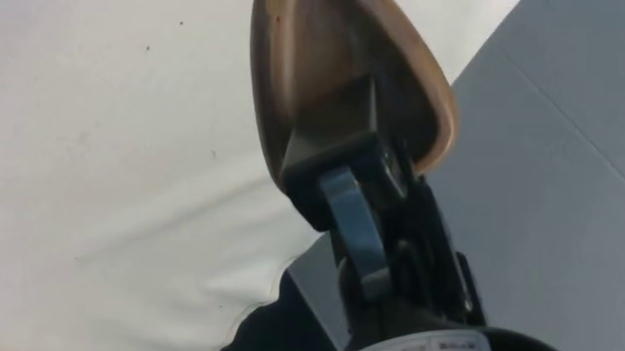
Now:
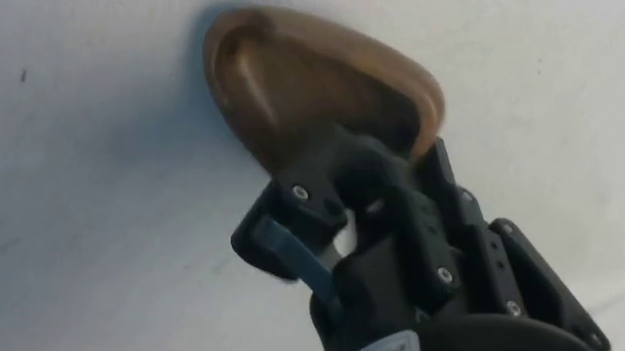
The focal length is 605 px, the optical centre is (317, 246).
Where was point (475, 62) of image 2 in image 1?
out of view
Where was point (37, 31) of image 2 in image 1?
out of view
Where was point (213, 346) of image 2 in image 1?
[94, 185]
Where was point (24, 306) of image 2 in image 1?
out of view
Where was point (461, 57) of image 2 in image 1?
out of view
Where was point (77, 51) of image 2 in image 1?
out of view
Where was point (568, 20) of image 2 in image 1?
out of view
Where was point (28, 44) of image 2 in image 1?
out of view
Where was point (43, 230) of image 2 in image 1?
out of view
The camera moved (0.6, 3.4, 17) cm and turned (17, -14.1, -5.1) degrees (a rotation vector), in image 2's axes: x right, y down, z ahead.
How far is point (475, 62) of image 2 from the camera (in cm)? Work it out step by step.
Match in image 1: out of view, so can't triangulate
Depth ≈ 29.3 cm
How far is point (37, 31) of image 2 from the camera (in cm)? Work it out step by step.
Match in image 1: out of view, so can't triangulate
Depth ≈ 22.1 cm
